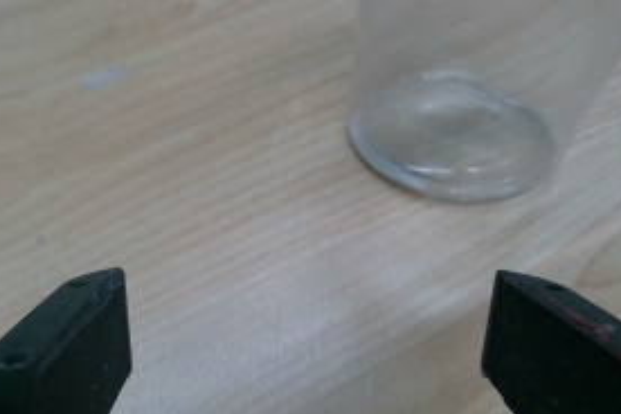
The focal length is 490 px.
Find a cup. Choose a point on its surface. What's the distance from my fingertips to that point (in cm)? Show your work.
Where the fingertips would meet: pixel (303, 302), depth ≈ 11.4 cm
Cup: pixel (480, 73), depth ≈ 20.8 cm
Forward = object depth - fingertip depth = 20.8 - 11.4 = 9.4 cm
Right of the fingertips ≈ 8.4 cm
Down from the fingertips ≈ -9.2 cm
Straight-line distance = sqrt(forward^2 + right^2 + down^2) = sqrt(9.4^2 + 8.4^2 + (-9.2)^2) = 15.6 cm
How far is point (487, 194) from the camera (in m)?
0.17
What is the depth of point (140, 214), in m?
0.17
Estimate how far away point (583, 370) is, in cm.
7.1
